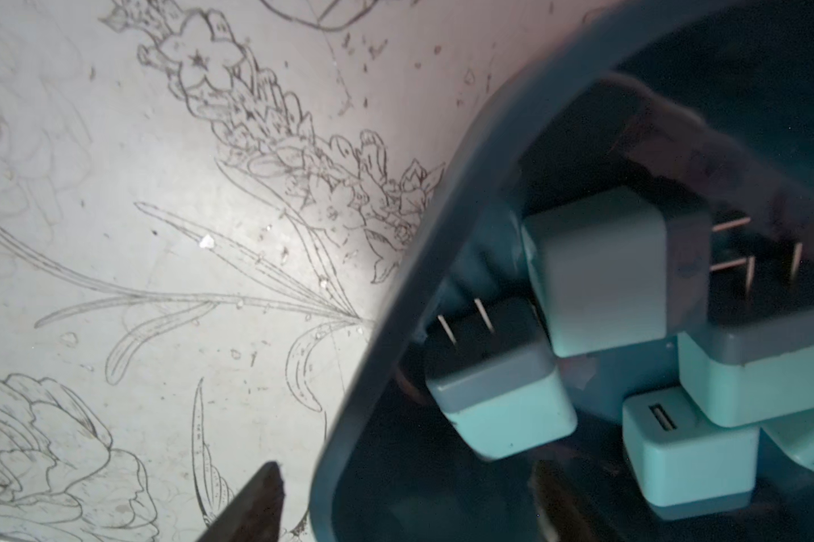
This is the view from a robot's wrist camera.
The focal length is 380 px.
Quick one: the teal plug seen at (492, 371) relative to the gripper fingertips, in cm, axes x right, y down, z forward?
(2.5, -2.1, 2.2)

